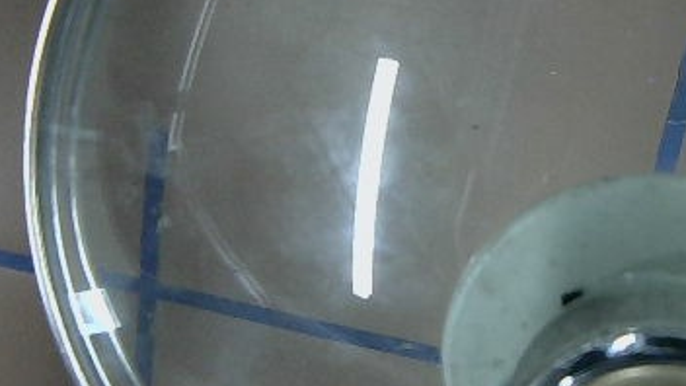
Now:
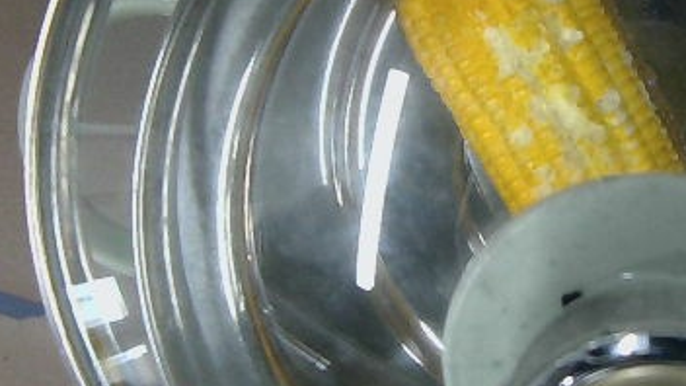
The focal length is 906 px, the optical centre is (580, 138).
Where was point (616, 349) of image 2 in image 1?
moved
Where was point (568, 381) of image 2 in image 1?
moved
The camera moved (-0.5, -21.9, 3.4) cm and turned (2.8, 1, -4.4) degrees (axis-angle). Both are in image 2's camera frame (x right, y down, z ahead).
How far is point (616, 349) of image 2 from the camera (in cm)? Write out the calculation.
Match in image 1: it moved, so can't triangulate
Depth by eye ≈ 12.9 cm
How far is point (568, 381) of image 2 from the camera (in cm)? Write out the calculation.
Match in image 1: it moved, so can't triangulate
Depth by eye ≈ 12.8 cm
